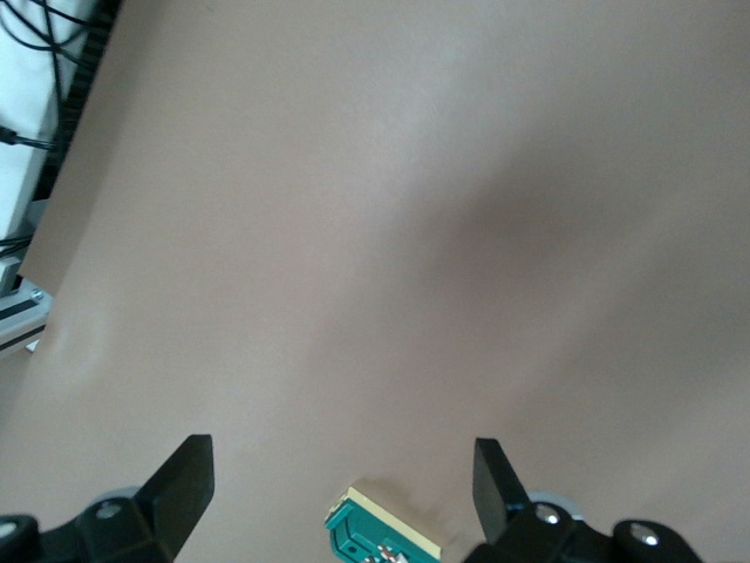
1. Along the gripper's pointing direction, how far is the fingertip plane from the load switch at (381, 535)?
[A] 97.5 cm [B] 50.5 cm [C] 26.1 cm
[C] 26.1 cm
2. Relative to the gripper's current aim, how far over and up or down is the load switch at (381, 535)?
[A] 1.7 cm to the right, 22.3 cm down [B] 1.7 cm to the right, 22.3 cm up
[A] 1.7 cm to the right, 22.3 cm down
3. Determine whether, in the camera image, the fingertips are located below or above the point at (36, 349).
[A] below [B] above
[A] below
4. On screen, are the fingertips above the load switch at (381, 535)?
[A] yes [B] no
[A] yes
